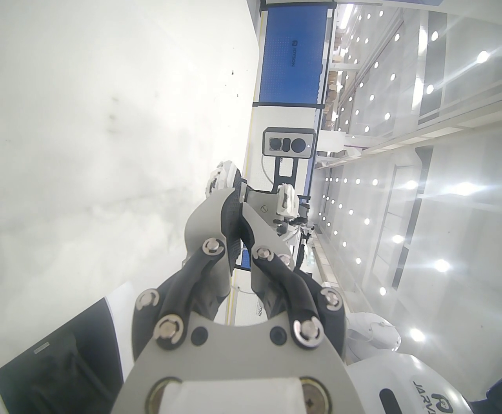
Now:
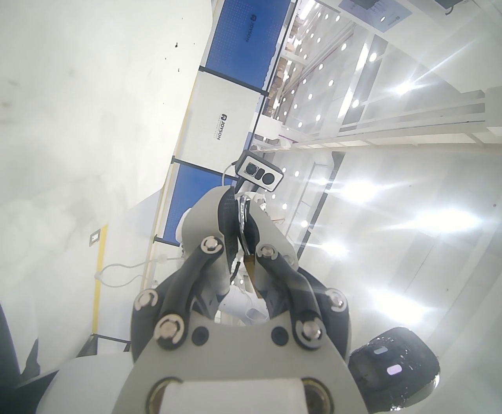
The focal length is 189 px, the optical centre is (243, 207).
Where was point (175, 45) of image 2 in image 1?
[232, 73]
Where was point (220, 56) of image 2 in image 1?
[271, 87]
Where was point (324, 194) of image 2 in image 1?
[418, 200]
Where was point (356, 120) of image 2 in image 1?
[437, 107]
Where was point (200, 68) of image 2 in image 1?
[254, 103]
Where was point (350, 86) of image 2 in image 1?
[417, 73]
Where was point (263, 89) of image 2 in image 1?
[318, 103]
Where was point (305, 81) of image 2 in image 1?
[362, 84]
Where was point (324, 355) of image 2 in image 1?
on the gripper
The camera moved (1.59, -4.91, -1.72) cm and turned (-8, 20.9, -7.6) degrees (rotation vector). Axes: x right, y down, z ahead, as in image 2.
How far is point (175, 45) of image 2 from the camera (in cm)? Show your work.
In image 1: (232, 73)
Lens distortion: too large to triangulate
Estimated depth ~ 39.2 cm
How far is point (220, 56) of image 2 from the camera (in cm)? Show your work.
In image 1: (271, 87)
Lens distortion: too large to triangulate
Estimated depth ~ 260.1 cm
